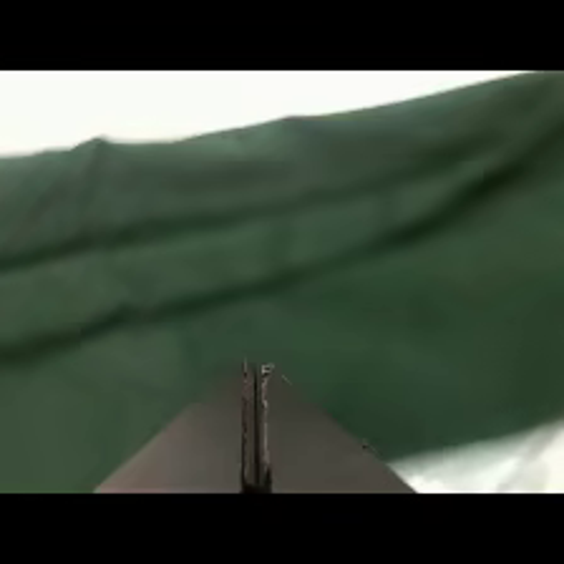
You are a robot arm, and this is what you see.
far object point (x=49, y=144) vs point (x=235, y=96): point (x=235, y=96)
distance from camera to point (x=36, y=132): 0.268 meters
point (x=36, y=132) to point (x=81, y=127) dist: 0.020 meters
point (x=54, y=129) depth estimate: 0.272 meters
point (x=51, y=117) ↔ point (x=41, y=109) distance: 0.005 meters
camera depth of point (x=81, y=127): 0.278 meters
distance between point (x=235, y=96) and point (x=49, y=144): 0.099 meters
